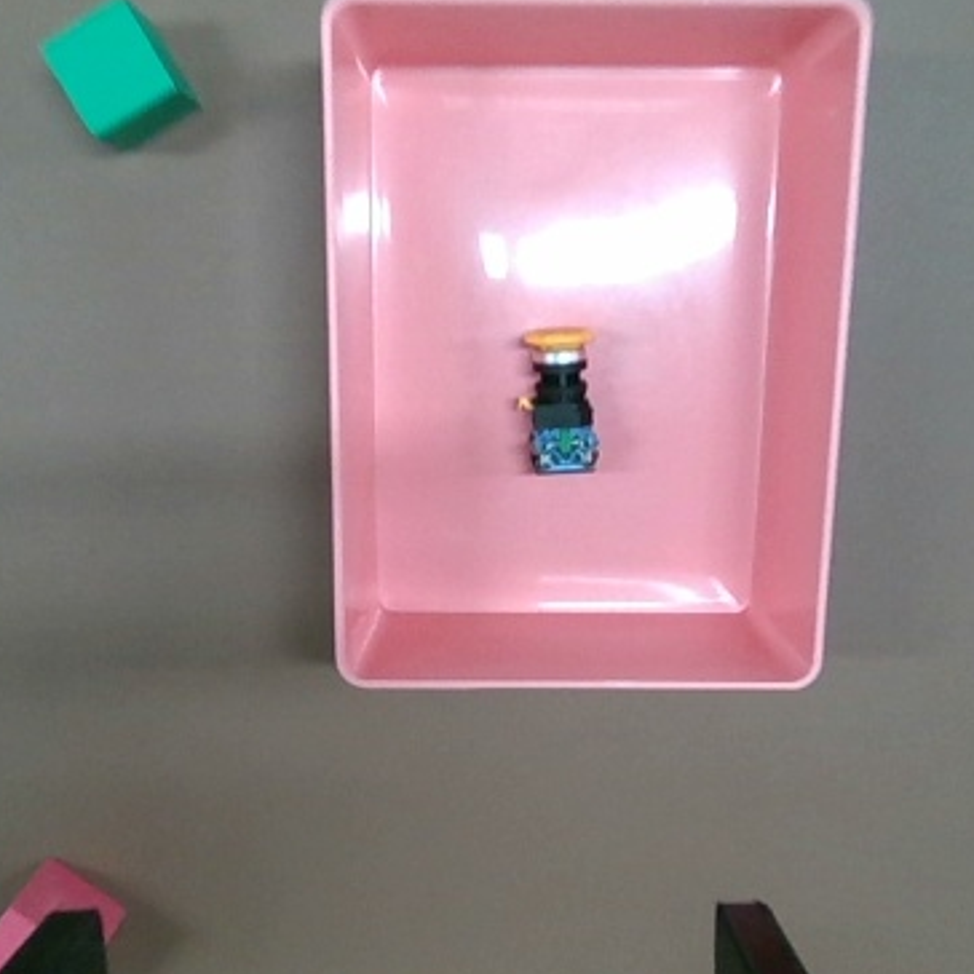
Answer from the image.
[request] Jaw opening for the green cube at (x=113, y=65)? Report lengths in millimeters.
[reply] Approximately 54 mm.
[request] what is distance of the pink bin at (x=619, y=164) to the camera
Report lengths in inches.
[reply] Somewhere near 21.7 in.
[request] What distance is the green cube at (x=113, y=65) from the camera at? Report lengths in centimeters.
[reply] Somewhere near 50.0 cm.
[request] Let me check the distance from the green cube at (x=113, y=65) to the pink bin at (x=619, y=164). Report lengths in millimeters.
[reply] About 259 mm, straight-line.
